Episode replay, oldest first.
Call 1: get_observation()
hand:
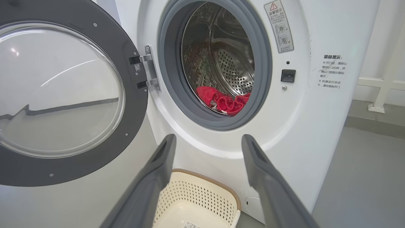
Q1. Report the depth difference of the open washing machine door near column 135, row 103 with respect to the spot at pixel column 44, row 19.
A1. ~0.166 m.

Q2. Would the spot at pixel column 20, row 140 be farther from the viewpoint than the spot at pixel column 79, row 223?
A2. No.

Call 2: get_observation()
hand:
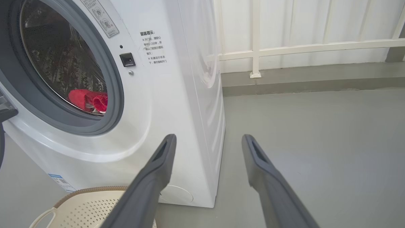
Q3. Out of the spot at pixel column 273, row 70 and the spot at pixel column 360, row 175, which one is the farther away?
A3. The spot at pixel column 273, row 70.

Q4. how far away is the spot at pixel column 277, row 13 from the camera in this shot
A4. ~0.812 m.

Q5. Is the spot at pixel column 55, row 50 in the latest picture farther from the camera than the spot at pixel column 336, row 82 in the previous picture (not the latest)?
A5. Yes.

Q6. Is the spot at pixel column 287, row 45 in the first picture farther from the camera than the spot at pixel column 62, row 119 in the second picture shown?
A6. No.

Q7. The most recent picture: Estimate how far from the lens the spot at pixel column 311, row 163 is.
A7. ~0.530 m.

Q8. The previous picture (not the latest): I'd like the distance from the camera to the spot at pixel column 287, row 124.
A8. ~0.295 m.

